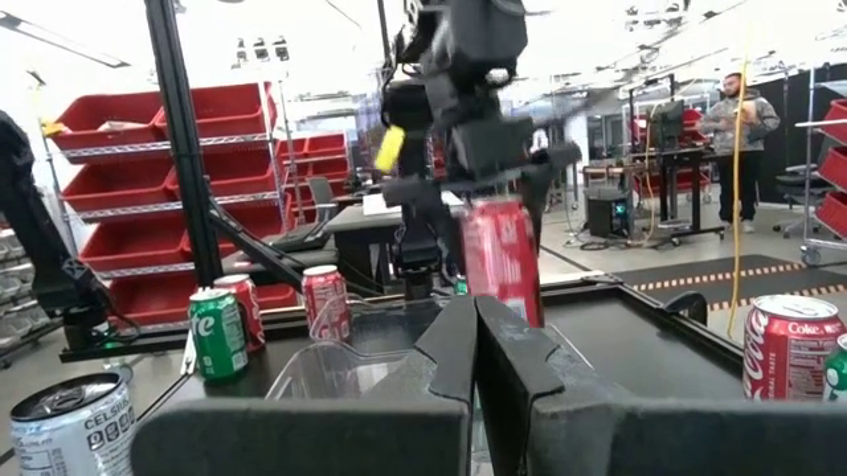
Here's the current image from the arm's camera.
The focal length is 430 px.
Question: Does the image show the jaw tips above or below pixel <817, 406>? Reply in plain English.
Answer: The jaw tips appear above pixel <817, 406> in the image.

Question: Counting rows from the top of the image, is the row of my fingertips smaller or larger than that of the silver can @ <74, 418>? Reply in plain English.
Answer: The row number is smaller for the fingertips.

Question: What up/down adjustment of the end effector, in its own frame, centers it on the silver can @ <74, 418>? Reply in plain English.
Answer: 0.129 meters down in the wrist view.

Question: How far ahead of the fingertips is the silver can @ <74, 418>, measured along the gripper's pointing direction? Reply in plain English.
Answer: 0.099 meters.

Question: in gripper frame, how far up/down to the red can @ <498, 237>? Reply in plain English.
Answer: It's 0.070 meters down.

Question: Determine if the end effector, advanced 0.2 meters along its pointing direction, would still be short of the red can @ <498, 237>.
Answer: Yep

